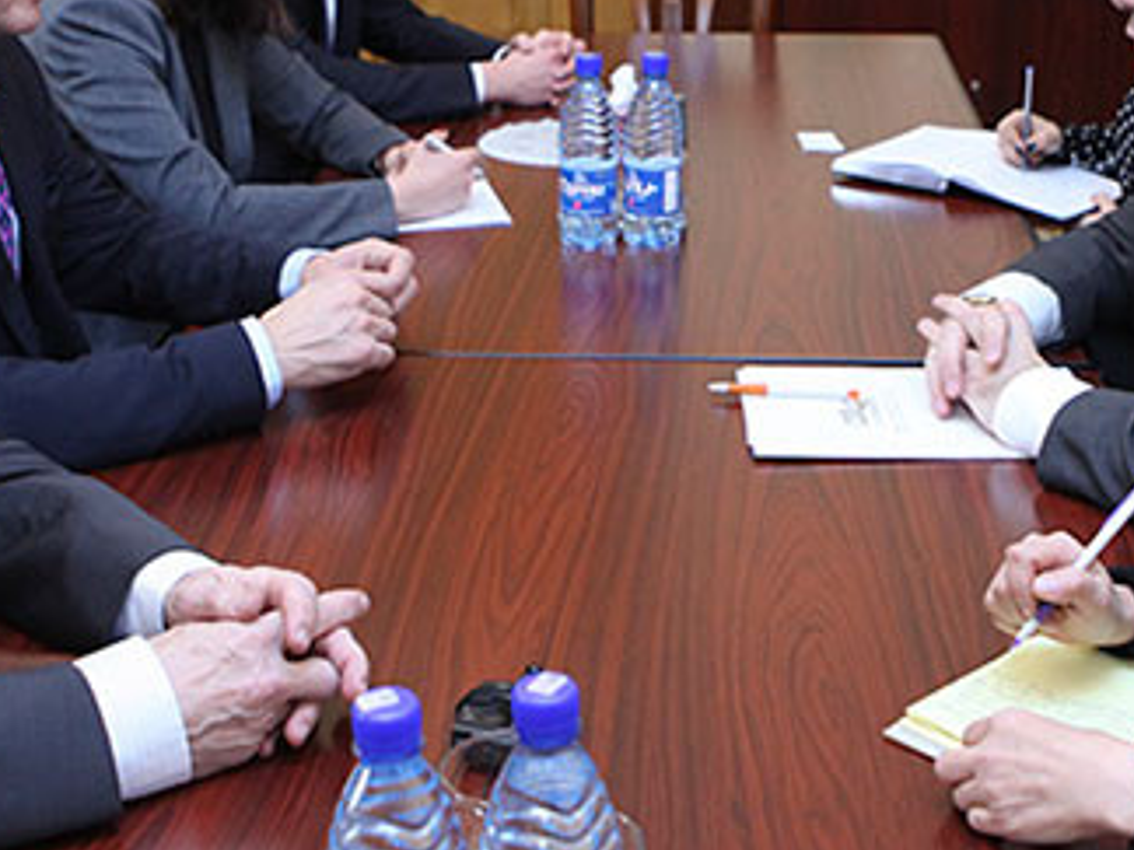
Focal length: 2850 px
Where along the depth axis is the plastic water bottle near <586, 162>, counting from the camera? In metres, please.
Answer:
2.54 meters
Give the 3D distance separating the yellow notepad near <1055, 694> and the blue pen near <1097, 543>. In metres, please.
Answer:
0.09 meters
Tell me if the blue pen near <1097, 543> is nearer to the camera than 4 meters. Return a boolean.
Answer:
true
What depth would a depth sensor at the camera report for the yellow notepad? In metres, please.
Answer:
1.62 meters
Depth reading at point <1065, 71>? In metres, please.
Answer:
4.68 meters
